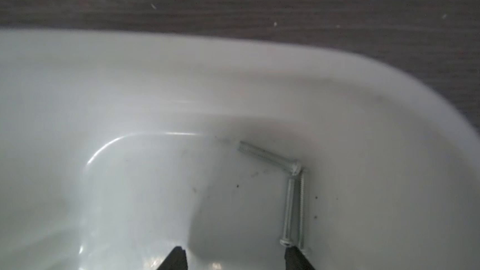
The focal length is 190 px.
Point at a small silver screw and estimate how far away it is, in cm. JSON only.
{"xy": [290, 165], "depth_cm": 10.3}
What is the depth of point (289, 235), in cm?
10.4
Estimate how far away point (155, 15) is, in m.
0.098
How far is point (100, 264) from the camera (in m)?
0.102
